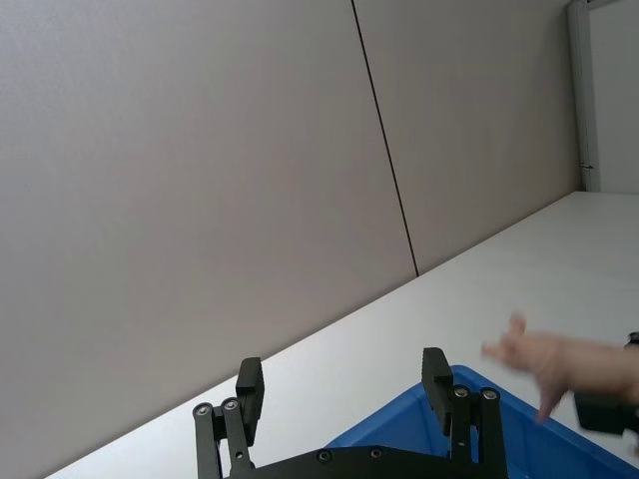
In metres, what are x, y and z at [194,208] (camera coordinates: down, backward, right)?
(-0.030, -0.467, -0.151)

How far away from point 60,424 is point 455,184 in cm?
63.4

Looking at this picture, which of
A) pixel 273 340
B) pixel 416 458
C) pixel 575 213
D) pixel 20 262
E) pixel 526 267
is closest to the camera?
pixel 416 458

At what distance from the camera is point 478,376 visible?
1.030 ft

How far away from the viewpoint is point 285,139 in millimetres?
513

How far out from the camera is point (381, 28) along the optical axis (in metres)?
0.553

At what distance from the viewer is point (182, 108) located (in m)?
0.454

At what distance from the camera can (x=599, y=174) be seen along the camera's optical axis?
738 mm

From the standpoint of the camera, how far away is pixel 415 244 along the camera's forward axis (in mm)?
638

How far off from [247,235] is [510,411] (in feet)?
1.131

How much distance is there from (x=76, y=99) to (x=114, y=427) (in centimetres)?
37.3

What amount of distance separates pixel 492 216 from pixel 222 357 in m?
0.521

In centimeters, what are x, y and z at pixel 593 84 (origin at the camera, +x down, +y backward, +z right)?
(-26.4, -68.9, 48.2)

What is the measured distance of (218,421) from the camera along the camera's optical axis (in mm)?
143

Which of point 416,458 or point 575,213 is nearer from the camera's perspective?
point 416,458

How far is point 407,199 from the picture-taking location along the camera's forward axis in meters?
0.617

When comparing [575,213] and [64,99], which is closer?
[64,99]

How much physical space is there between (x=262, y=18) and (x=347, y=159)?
8.23 inches

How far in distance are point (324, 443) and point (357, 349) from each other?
0.144m

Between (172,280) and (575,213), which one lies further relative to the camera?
(575,213)

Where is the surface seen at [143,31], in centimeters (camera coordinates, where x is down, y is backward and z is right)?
(-22.1, -42.6, -19.4)

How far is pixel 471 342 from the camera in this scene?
1.543ft

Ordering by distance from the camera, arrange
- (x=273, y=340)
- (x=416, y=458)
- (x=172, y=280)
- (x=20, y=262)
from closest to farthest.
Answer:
(x=416, y=458) → (x=20, y=262) → (x=172, y=280) → (x=273, y=340)
